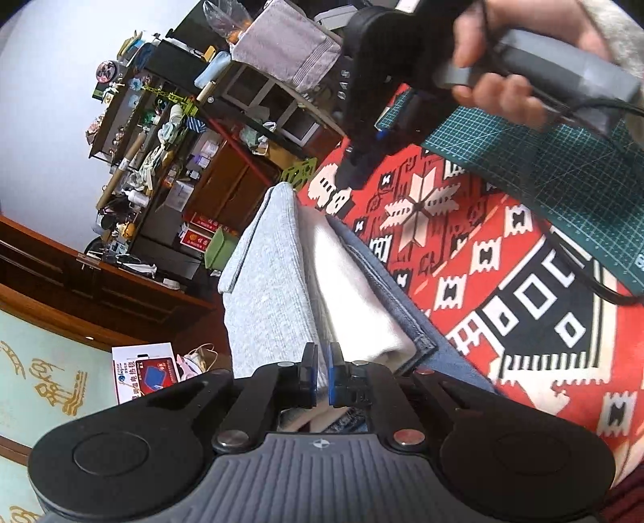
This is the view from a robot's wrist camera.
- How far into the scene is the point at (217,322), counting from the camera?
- 1793mm
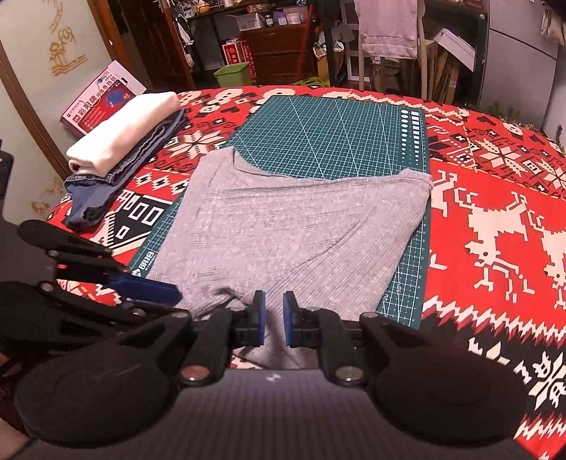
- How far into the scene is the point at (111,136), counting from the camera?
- 350mm
